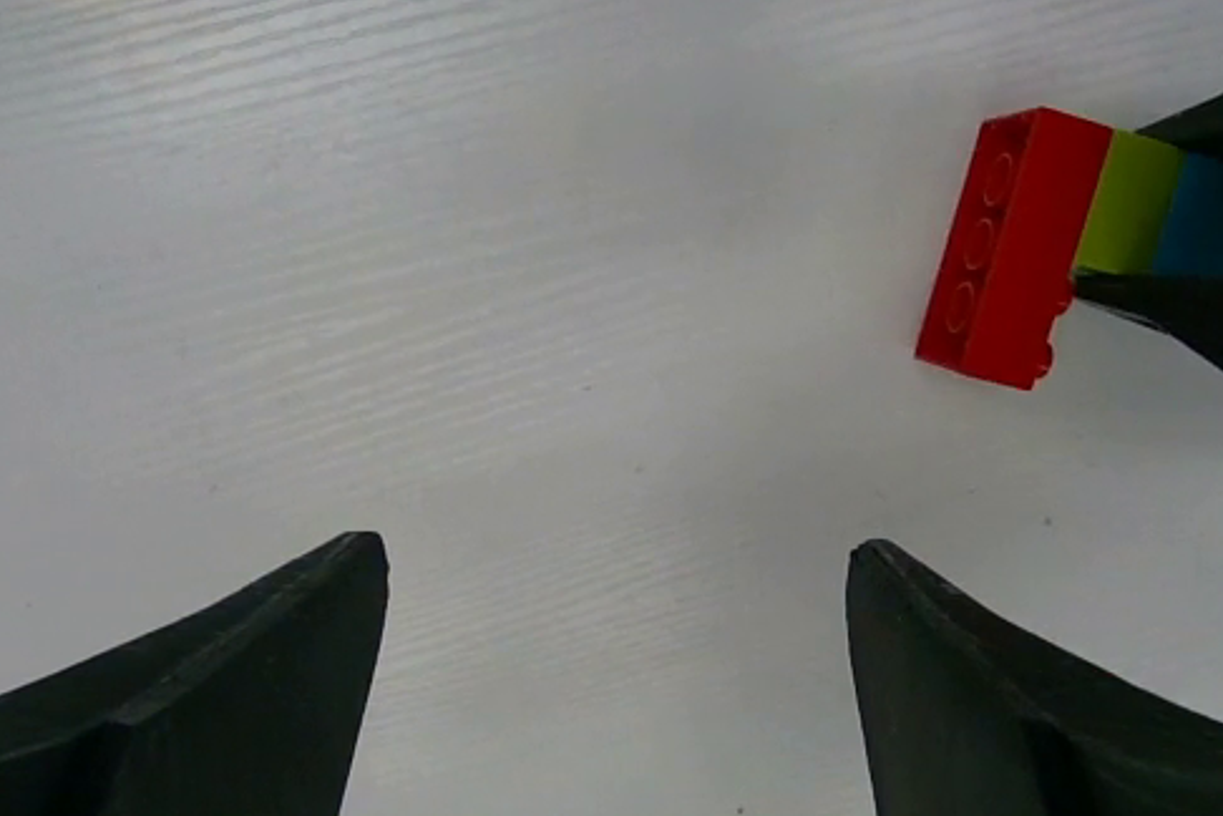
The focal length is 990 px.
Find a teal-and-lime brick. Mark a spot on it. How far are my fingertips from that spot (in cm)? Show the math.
Where the fingertips would meet: pixel (607, 557), depth ~ 14.9 cm
Teal-and-lime brick: pixel (1138, 180), depth ~ 22.8 cm
Ahead = object depth - fingertip depth = 22.8 - 14.9 = 7.9 cm
Right of the fingertips ~ 12.1 cm
Down from the fingertips ~ -7.9 cm
Distance = sqrt(ahead**2 + right**2 + down**2) = sqrt(7.9**2 + 12.1**2 + (-7.9)**2) = 16.5 cm
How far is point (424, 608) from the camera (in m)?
0.273
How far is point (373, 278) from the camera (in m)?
0.250
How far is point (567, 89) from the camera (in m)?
0.242
